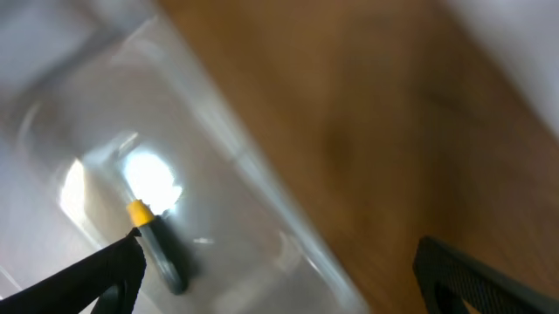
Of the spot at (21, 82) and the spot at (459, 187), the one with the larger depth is the spot at (459, 187).
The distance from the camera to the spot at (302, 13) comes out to 32.0 cm.
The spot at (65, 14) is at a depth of 28.9 cm.
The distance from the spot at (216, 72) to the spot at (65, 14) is 16.2 cm.
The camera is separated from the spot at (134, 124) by 29.5 cm.
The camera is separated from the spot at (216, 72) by 30.8 cm.
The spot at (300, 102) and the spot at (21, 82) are 28.6 cm apart.
